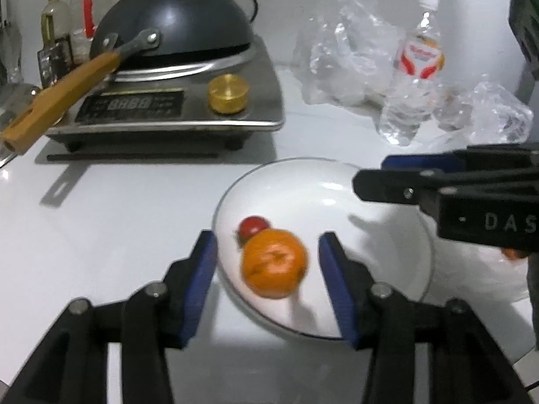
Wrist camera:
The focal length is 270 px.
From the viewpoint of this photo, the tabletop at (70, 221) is 213 mm away.
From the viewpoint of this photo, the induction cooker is 268 mm away.
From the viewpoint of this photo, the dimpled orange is 156 mm away.
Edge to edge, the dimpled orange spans 44 mm.
